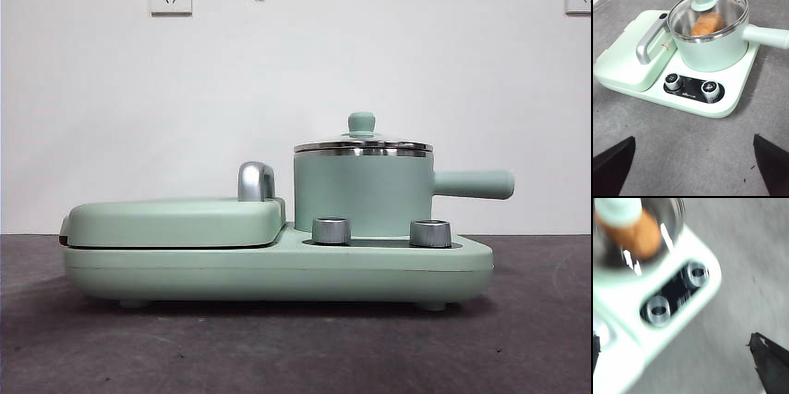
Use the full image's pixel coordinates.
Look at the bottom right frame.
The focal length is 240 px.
- From the wrist camera view, how far is the potato at 636,236 from the fingertips? In centimetres, please. Round it. Leave out the unit.
= 19
- Current distance from fingertips to the steamer at 677,227? In centimetres, please. Round it. Leave out the unit.
= 19
